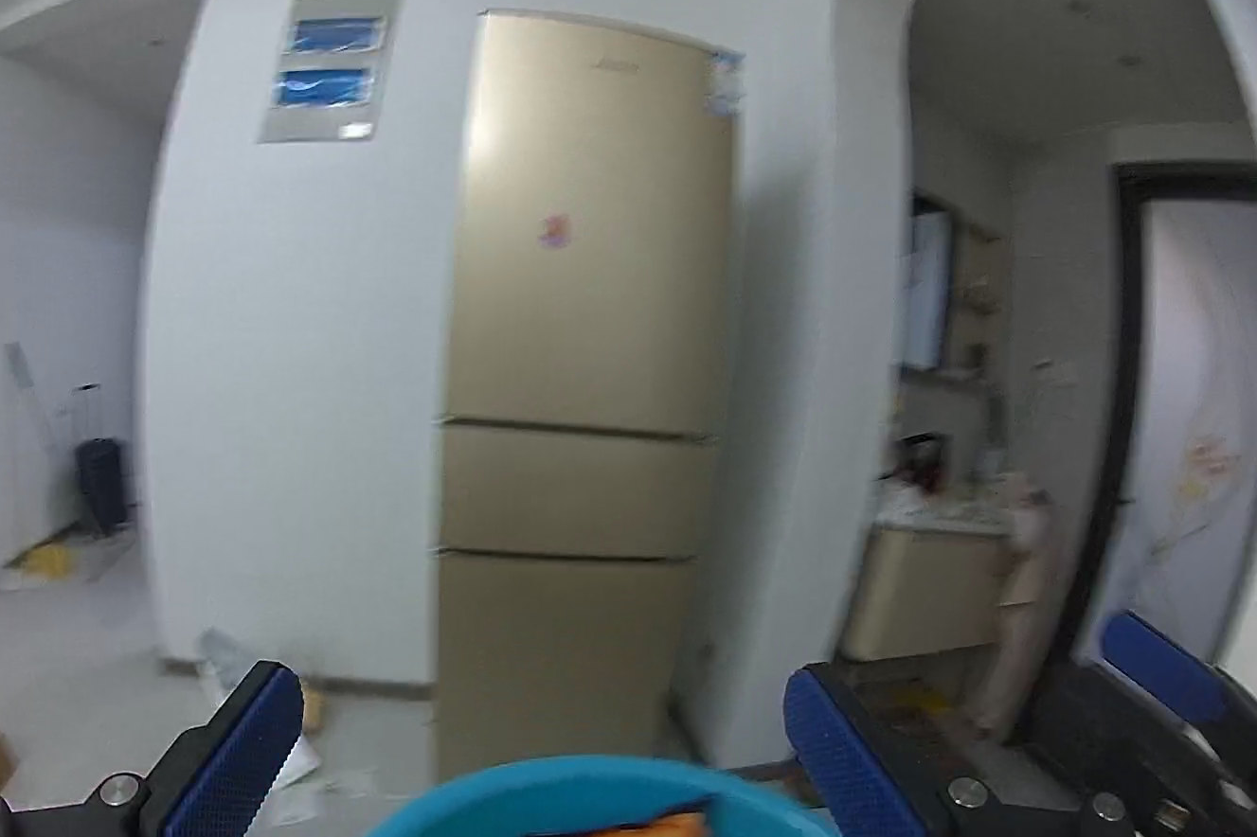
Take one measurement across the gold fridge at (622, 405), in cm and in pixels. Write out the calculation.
Physical span ≈ 51.4 cm
Edges: (447, 393), (722, 412)
Span in pixels = √((722 − 447)² + (412 − 393)²) = 276 px
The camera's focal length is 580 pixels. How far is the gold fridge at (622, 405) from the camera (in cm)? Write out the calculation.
Depth = focal length × physical span ÷ span in pixels = 580 × 51.4 ÷ 276 = 108.0 cm
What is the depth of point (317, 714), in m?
1.500
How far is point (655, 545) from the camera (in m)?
1.127
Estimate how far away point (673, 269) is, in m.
0.987
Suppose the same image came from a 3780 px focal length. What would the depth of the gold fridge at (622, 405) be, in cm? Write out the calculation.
Depth = focal length × physical span ÷ span in pixels = 3780 × 51.4 ÷ 276 = 704.0 cm
